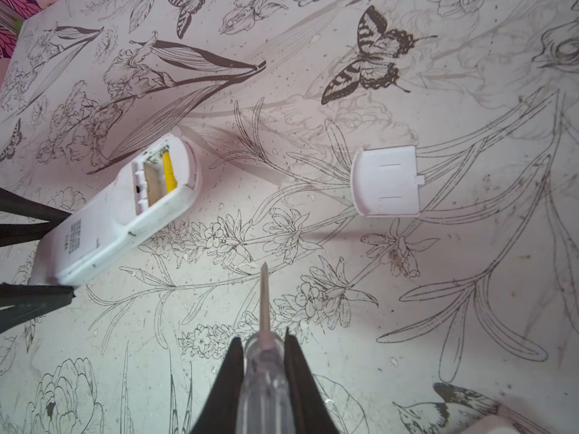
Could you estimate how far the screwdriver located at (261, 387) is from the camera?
0.069 m
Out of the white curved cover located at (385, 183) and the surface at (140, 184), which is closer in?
the surface at (140, 184)
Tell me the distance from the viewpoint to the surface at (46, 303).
0.140 m
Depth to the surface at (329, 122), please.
0.212 m
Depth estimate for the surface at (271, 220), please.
0.209 m
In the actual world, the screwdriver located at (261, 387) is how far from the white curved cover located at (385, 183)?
0.155 m
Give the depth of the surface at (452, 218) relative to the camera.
0.172 m
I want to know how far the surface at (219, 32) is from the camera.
0.276 m
